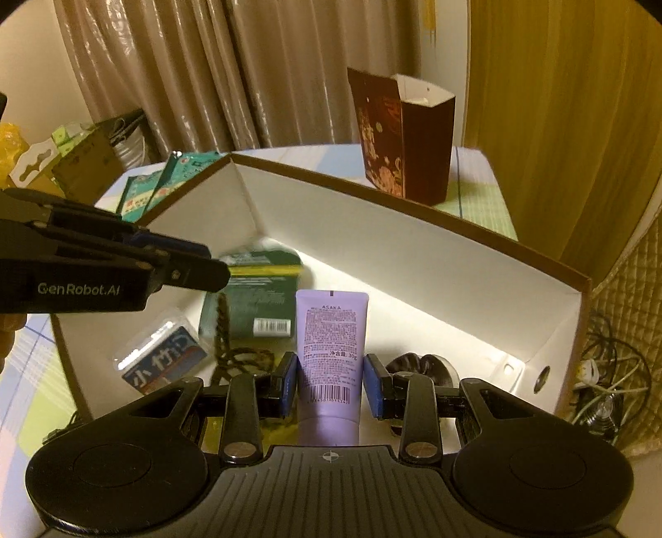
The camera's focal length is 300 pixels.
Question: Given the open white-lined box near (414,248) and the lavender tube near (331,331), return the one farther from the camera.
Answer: the open white-lined box

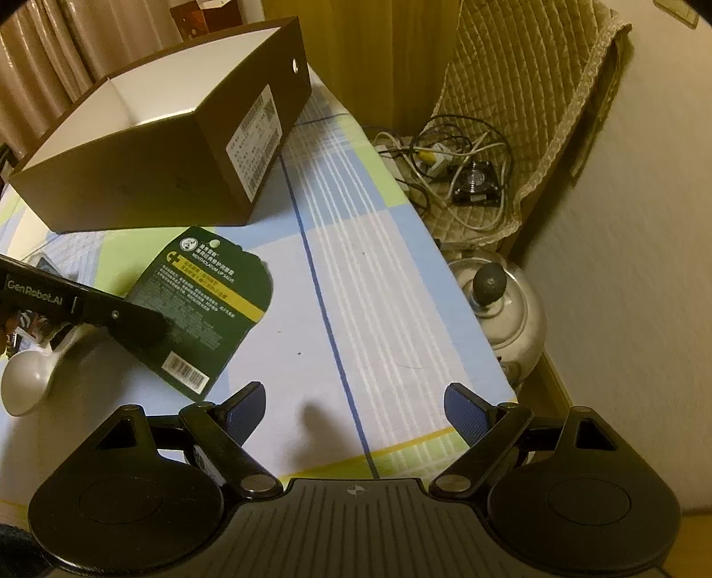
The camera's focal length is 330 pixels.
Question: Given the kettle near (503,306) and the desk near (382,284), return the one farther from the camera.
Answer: the kettle

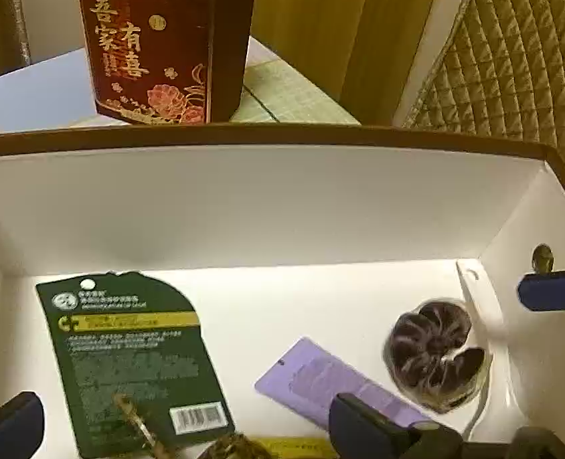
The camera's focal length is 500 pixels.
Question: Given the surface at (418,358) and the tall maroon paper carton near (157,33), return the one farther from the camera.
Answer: the tall maroon paper carton near (157,33)

